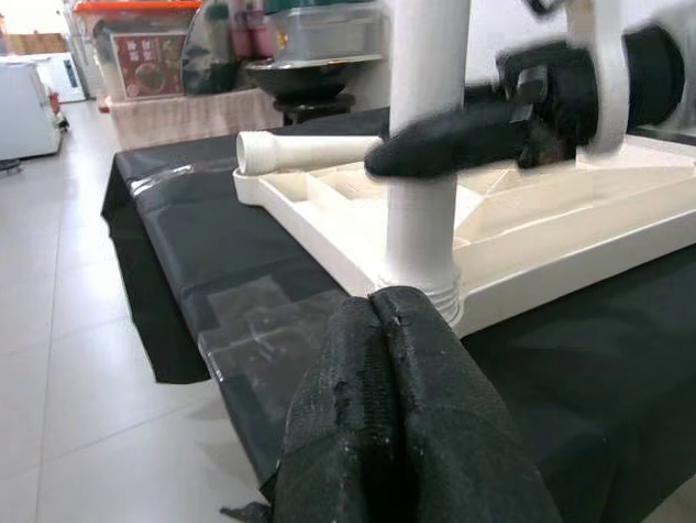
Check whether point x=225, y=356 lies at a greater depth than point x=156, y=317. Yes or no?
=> no
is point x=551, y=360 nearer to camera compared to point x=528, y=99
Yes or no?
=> no
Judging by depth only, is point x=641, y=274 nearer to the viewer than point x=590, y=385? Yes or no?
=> no
